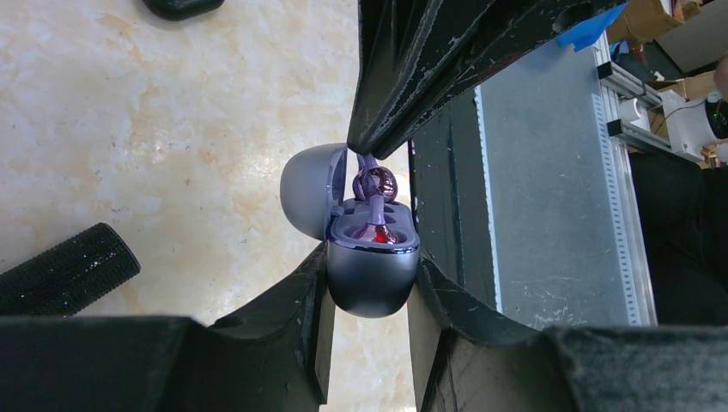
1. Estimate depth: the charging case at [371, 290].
About 10.3 cm.
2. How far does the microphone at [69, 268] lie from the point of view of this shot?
About 20.4 cm.
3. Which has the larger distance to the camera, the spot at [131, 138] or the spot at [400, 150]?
The spot at [400, 150].
